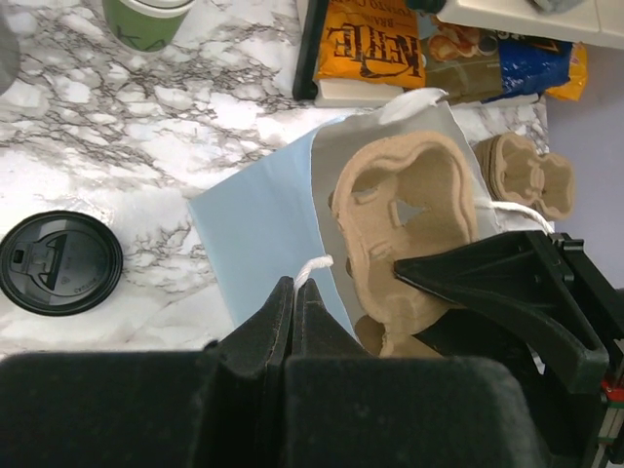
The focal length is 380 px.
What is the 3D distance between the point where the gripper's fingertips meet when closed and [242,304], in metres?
0.287

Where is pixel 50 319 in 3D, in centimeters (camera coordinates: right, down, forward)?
(-24.5, 7.5, 35.0)

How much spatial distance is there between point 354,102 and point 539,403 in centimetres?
41.8

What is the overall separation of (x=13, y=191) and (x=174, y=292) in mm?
171

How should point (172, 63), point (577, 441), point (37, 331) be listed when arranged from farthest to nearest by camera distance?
1. point (172, 63)
2. point (37, 331)
3. point (577, 441)

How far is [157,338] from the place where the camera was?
0.394 metres

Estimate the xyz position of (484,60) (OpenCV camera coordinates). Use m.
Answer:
(0.256, -0.269, 0.572)

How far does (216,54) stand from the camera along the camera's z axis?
0.438m

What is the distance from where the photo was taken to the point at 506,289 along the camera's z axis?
0.203 m

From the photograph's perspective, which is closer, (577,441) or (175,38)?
(577,441)

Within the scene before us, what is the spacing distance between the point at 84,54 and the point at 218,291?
0.901ft

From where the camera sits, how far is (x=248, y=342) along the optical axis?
0.279ft

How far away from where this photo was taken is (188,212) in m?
0.415

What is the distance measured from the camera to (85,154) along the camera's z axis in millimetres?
370

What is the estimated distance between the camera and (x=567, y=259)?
19.9cm

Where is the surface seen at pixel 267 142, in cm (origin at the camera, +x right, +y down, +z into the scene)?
(-5.7, -11.7, 46.5)

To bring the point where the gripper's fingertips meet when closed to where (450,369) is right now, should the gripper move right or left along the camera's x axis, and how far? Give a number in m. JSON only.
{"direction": "right", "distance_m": 0.018}

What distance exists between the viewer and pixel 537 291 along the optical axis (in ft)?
0.641

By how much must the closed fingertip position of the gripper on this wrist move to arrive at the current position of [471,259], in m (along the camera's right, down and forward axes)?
(0.102, -0.006, 0.082)

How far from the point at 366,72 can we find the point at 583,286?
0.375 meters

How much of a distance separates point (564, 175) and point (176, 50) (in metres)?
0.625

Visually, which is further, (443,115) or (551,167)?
(551,167)

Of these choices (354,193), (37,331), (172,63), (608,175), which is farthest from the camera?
(608,175)

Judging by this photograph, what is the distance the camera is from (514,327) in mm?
182

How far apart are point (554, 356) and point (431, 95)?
163 mm

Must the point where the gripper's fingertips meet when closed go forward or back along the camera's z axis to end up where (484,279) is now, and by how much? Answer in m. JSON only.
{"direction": "forward", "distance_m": 0.065}

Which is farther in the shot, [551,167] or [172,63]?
[551,167]
